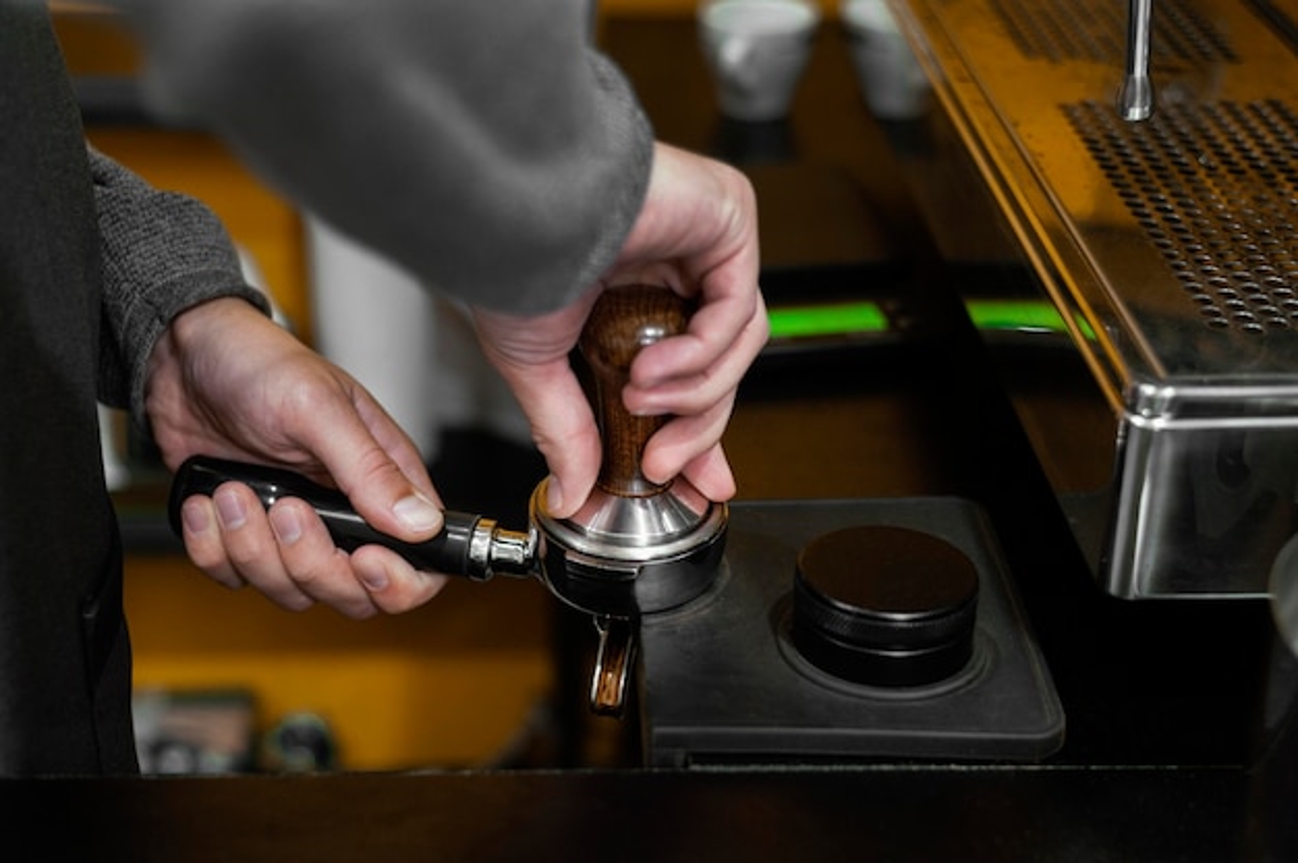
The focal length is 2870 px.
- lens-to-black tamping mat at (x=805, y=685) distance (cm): 98.2
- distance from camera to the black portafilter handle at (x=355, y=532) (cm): 108.0
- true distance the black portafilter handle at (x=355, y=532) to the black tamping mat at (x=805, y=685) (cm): 19.7
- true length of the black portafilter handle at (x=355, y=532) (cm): 13.3
